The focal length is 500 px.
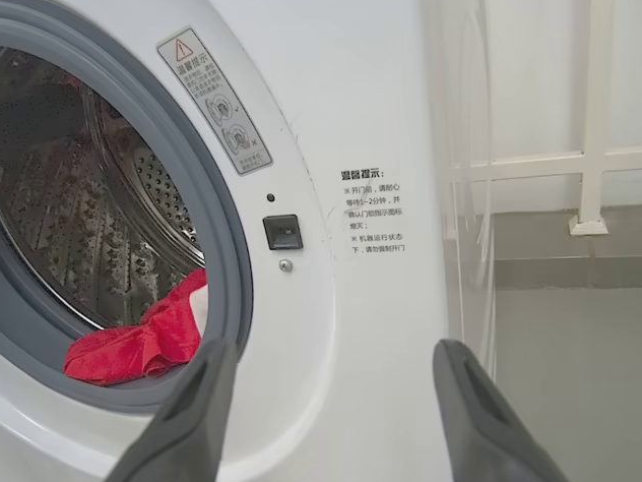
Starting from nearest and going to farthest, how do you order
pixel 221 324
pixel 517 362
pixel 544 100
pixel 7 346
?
pixel 221 324, pixel 7 346, pixel 517 362, pixel 544 100

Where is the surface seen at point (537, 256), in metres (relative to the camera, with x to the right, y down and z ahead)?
(0.424, 0.032, 0.965)

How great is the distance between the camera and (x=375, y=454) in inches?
13.09

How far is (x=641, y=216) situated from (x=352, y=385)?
0.964m

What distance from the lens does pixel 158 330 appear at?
0.451 meters

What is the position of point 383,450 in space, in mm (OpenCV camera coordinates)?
(43, 144, 329)

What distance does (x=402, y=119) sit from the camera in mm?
233

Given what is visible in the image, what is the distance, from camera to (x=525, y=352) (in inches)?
32.85

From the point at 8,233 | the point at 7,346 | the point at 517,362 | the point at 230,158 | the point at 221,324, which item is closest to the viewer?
the point at 230,158

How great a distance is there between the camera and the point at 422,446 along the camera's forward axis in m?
0.317

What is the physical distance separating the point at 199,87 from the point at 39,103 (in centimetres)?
43.1

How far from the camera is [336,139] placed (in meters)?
0.247

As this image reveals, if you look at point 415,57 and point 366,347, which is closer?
point 415,57

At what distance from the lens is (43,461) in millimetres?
493

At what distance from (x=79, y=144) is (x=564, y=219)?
92.3 centimetres

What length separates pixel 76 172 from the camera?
2.238 feet

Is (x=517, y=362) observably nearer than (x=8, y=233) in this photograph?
No

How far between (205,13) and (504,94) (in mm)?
822

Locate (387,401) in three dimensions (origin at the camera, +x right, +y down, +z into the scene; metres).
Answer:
(0.042, 0.102, 0.309)

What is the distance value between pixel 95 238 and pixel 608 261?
88.3cm

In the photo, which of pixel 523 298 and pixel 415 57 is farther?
pixel 523 298

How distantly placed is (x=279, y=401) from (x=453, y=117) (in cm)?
23.4

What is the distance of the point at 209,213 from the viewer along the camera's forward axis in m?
0.311
